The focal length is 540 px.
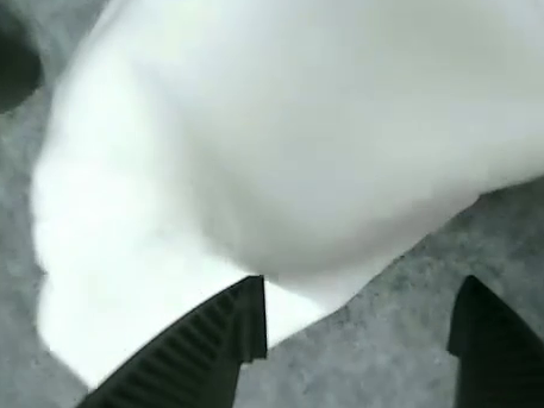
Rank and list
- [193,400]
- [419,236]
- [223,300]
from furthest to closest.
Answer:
1. [419,236]
2. [223,300]
3. [193,400]

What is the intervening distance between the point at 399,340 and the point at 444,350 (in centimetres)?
1.3

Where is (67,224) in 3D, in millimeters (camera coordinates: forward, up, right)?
(158, -6, -59)

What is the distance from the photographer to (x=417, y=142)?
0.437ft

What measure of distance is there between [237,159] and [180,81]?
0.03 m

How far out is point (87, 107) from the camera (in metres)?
0.15

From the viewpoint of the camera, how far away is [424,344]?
0.16 m

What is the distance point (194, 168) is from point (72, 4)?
0.06m

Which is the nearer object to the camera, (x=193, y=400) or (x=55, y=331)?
(x=193, y=400)

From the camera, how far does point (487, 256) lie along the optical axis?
14.8 centimetres

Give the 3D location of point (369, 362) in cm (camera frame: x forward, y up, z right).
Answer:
(16.0, -4.7, 2.9)

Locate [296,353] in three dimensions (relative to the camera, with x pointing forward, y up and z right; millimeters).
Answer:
(163, -45, 8)

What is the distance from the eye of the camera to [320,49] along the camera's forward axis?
5.41 inches

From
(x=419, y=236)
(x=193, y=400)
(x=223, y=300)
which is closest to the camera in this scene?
(x=193, y=400)

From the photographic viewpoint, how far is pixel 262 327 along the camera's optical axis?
12.2 cm

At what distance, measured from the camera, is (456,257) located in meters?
0.15

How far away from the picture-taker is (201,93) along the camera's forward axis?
0.14 meters

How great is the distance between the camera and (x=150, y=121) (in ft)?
0.48

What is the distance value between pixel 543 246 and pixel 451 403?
54 mm

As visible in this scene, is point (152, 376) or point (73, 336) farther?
point (73, 336)

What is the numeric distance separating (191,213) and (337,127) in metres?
0.04

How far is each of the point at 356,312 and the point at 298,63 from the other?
7.3 cm

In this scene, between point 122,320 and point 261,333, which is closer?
point 261,333
